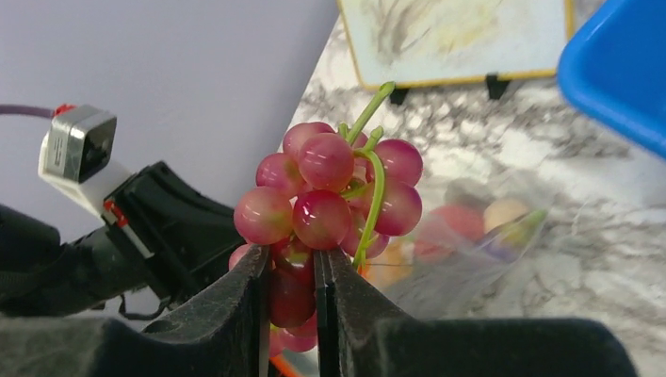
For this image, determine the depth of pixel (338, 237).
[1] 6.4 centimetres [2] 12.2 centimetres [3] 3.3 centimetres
2

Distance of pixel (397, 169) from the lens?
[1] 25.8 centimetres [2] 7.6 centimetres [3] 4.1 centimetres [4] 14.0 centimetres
4

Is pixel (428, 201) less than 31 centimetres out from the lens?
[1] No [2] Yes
1

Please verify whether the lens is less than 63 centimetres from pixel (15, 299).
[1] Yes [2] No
1

